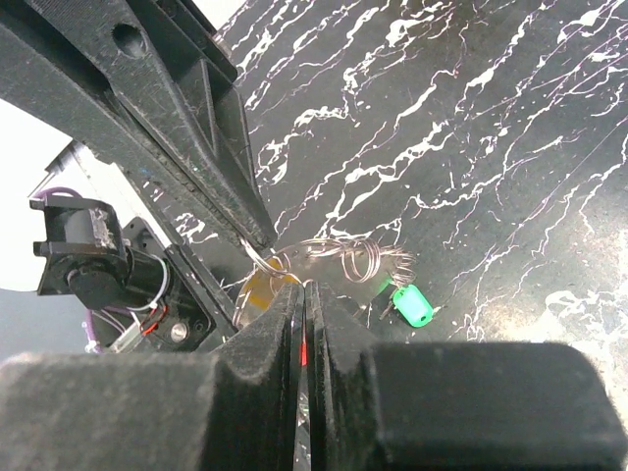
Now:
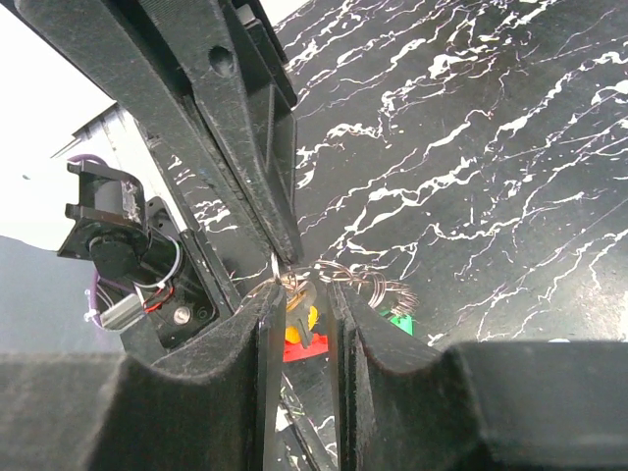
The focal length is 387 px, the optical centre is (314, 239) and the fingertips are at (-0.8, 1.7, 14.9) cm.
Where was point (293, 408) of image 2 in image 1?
[303, 406]
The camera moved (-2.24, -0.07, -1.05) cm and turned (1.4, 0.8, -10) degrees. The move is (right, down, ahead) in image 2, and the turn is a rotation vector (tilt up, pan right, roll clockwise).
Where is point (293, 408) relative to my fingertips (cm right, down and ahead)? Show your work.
Same point in image 1: (303, 406)
Lens distortion: small
Corrected for the turn = (303, 406) rotated by (-1.4, -0.8, 10) degrees = (267, 412)
Parallax in x = 267 − 293 = -26 px
Pixels from centre = 267 − 314 = -47 px
Depth = (focal length × move right − pixels from centre × move ahead) / parallax = (387 × (-2.24) − (-47) × (-1.05)) / (-26) = (-866.88 − 49.35) / (-26) = -916.23 / (-26) = 35.2 cm
Right of the camera = (x − centre x) × depth / focal length = (293 − 314) × 35.2 / 387 = -1.9 cm
Down from the camera = (y − centre y) × depth / focal length = (408 − 239) × 35.2 / 387 = 15.4 cm
From the fingertips = (right, down, depth) − fingertips = (-1.9, 15.4, 35.2) − (-0.8, 1.7, 14.9) = (-1.1, 13.7, 20.3) cm
If I closed now, would that point be between the fingertips? no
